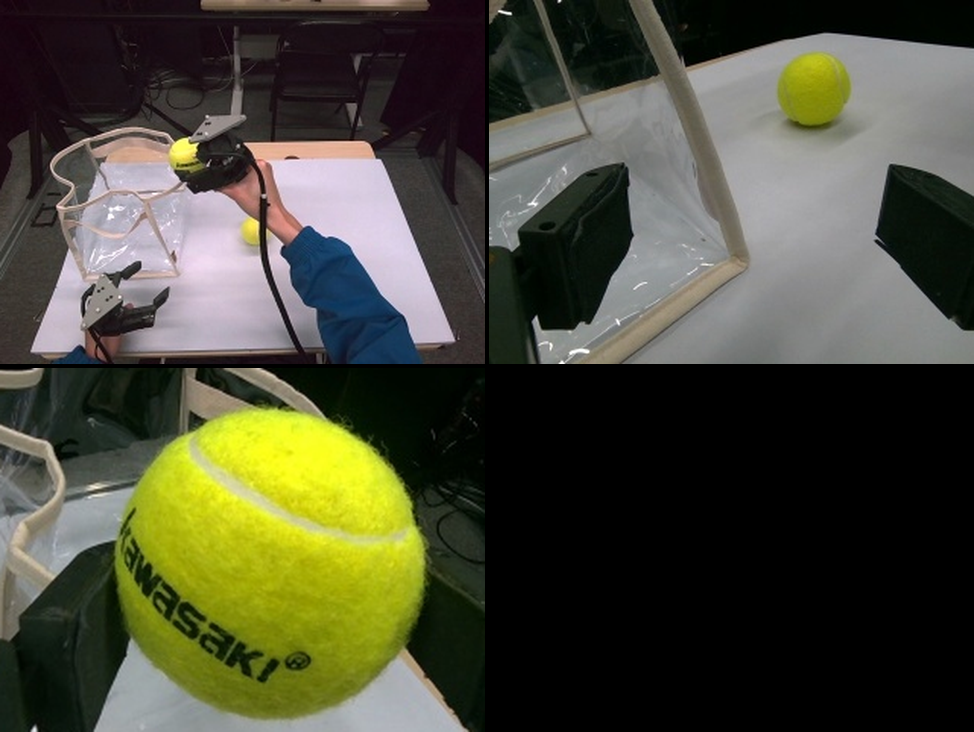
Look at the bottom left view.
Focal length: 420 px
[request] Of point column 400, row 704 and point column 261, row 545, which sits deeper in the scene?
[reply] Point column 400, row 704.
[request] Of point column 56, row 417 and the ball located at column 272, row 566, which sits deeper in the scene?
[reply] Point column 56, row 417.
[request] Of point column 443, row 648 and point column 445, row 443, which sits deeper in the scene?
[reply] Point column 445, row 443.
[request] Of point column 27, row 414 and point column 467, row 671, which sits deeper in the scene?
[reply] Point column 27, row 414.
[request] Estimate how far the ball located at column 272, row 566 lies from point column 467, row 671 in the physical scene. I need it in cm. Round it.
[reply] Just about 4 centimetres.
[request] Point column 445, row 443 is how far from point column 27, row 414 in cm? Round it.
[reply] About 177 centimetres.
